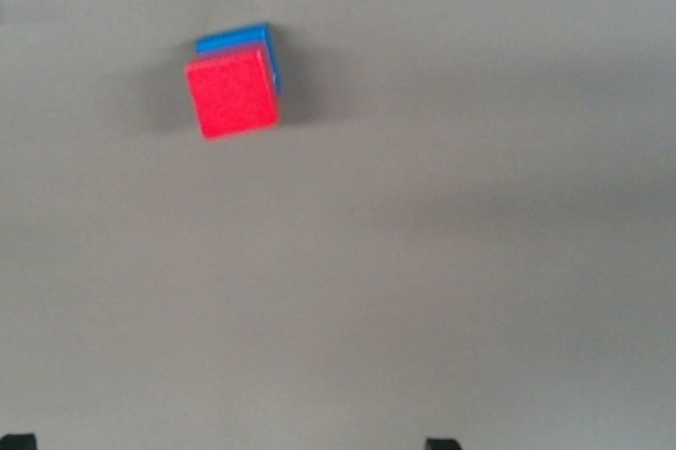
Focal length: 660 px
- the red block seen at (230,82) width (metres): 0.051
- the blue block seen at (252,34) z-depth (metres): 0.448
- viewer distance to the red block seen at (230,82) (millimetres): 414
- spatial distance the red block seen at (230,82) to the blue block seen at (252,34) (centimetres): 5.4
